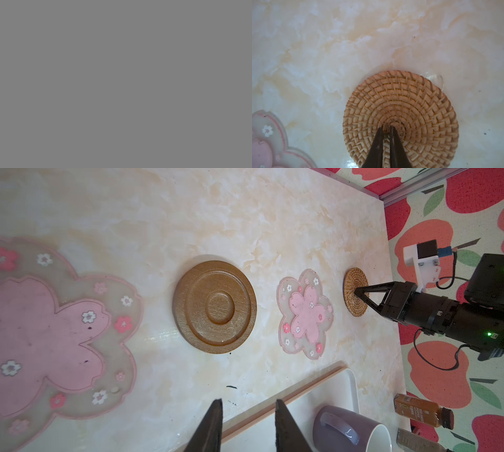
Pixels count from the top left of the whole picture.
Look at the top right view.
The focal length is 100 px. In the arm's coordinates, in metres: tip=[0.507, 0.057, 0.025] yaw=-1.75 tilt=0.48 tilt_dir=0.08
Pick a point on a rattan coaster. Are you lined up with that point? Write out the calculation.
Rattan coaster: pixel (412, 98)
Going straight down, the gripper lands at: (385, 133)
Offset right in the picture ≈ 0.025 m
Offset up in the picture ≈ 0.032 m
Picture right, in the arm's axes = (cos(yaw), sin(yaw)) = (cos(-1.75), sin(-1.75)) = (-0.178, -0.984)
Picture up, in the arm's axes = (-sin(yaw), cos(yaw)) = (0.984, -0.178)
Move = offset right * picture right + offset up * picture up = 0.025 * (-0.178, -0.984) + 0.032 * (0.984, -0.178) = (0.027, -0.030) m
New position = tip + move = (0.507, 0.057) + (0.027, -0.030) = (0.534, 0.027) m
Distance to move = sqrt(0.027^2 + (-0.030)^2) = 0.040 m
Lined up (within 0.02 m)? 0.040 >= 0.02, so no
